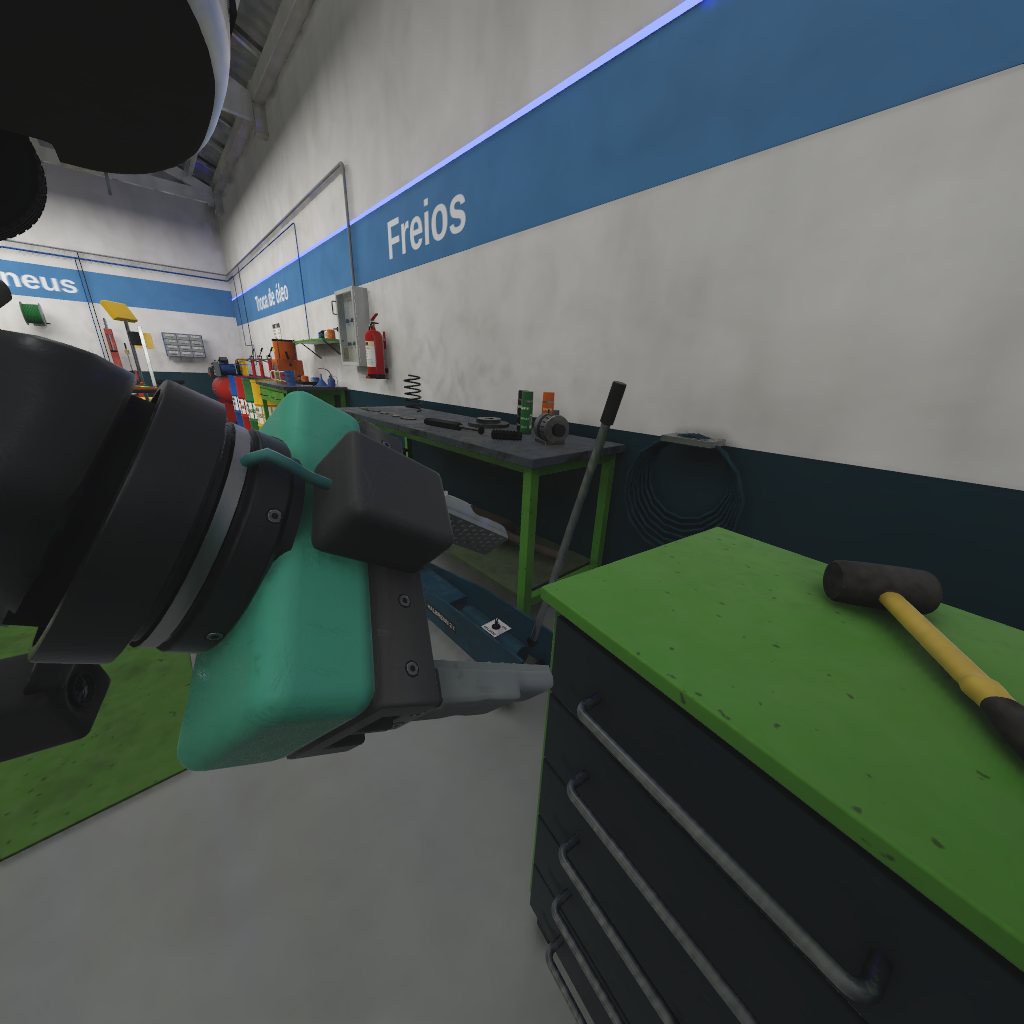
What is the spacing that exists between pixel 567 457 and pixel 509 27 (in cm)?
210.9

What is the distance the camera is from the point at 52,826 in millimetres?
927

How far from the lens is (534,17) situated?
169.5cm

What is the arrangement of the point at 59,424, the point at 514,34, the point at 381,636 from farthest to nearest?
1. the point at 514,34
2. the point at 381,636
3. the point at 59,424

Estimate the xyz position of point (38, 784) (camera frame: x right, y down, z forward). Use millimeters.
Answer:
(-1266, 729, 1016)

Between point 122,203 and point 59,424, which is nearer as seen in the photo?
point 59,424

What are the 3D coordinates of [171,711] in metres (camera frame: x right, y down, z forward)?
(-1.113, 0.652, 1.242)

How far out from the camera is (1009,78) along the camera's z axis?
872mm

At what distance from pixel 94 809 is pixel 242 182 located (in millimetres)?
7772

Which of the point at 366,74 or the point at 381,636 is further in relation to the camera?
the point at 366,74

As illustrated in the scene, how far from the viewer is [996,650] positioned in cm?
42.6

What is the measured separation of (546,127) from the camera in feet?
5.76

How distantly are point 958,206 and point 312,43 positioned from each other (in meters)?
4.81

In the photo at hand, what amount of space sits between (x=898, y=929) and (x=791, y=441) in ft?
4.54

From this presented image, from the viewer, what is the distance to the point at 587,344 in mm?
1832

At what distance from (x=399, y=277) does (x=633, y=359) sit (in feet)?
7.27

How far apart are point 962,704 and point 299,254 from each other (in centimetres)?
593.2

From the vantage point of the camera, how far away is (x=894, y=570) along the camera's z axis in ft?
1.57

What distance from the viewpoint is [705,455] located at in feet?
5.02

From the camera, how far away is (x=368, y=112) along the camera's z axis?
2.81 meters

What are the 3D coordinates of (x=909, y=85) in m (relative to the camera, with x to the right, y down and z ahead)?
(1.020, -1.095, 0.975)

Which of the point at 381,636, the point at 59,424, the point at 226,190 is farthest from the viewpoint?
the point at 226,190

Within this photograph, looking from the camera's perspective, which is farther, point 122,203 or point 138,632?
point 122,203
